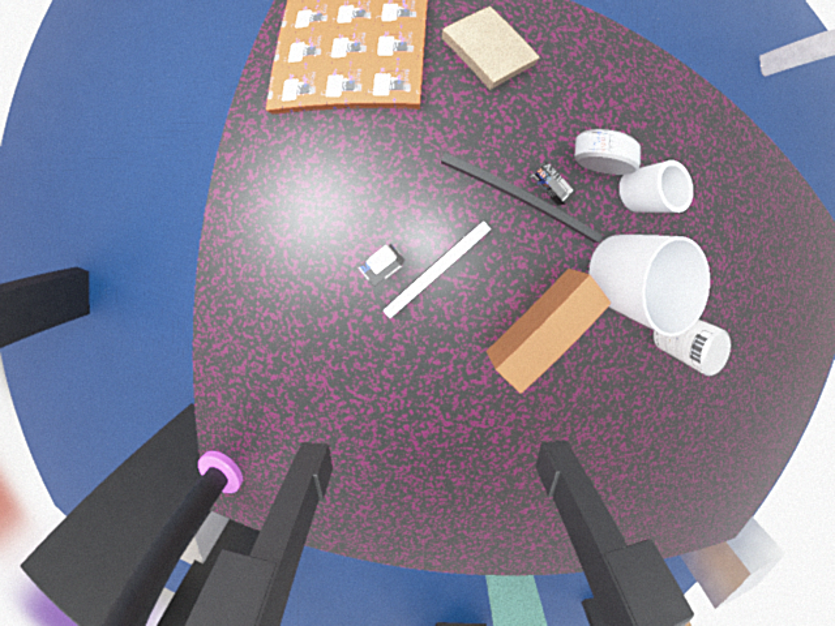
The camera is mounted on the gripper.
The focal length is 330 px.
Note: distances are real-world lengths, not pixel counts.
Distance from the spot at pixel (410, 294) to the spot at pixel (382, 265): 7.1 centimetres
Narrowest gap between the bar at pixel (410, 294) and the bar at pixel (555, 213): 4.8 centimetres
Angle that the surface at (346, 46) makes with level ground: 0 deg
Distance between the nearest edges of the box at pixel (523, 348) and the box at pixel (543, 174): 8.5 centimetres
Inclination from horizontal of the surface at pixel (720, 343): 1 deg
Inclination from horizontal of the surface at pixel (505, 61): 0 deg
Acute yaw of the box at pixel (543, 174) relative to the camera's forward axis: 50 deg
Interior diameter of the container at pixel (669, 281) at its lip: 10.6 centimetres
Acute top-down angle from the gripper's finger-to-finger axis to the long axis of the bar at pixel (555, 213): 23 deg
